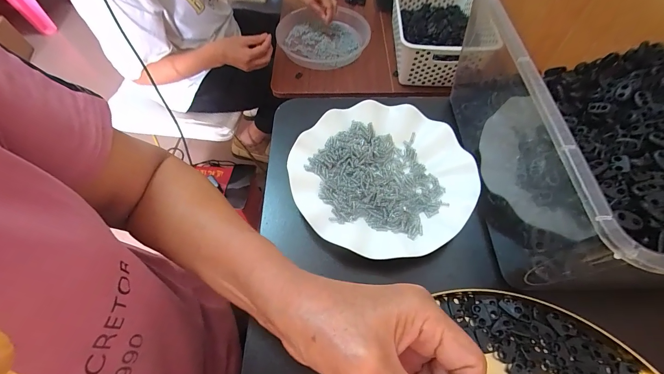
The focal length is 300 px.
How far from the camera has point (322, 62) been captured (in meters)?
0.725

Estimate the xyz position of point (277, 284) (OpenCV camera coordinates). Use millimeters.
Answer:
(-34, 60, 188)

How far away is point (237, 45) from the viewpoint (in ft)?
2.209

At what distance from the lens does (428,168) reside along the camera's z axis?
331 mm

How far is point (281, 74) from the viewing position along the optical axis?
81.3cm

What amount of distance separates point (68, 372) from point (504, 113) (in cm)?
42.4

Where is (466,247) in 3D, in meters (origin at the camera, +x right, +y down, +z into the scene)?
(0.127, 0.057, 0.286)

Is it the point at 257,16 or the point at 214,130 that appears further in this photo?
the point at 257,16

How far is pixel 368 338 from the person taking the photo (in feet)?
0.511

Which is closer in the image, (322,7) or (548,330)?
(548,330)

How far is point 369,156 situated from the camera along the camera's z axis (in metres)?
0.326

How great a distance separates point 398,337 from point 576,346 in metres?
0.182

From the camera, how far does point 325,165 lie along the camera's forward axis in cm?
32.3

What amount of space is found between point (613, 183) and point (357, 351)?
0.877ft

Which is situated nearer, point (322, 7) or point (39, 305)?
point (39, 305)

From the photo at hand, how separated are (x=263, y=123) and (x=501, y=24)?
0.871m

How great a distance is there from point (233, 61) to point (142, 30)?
0.630 ft

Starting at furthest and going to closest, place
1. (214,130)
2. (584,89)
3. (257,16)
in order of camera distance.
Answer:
(257,16)
(214,130)
(584,89)

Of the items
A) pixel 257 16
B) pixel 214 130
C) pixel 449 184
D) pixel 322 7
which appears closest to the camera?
pixel 449 184

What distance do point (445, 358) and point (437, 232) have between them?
0.132 metres

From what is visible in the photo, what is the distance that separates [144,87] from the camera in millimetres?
905

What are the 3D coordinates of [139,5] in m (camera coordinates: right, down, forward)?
(-0.389, -0.365, 0.612)

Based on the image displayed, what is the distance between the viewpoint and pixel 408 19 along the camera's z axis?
795 mm
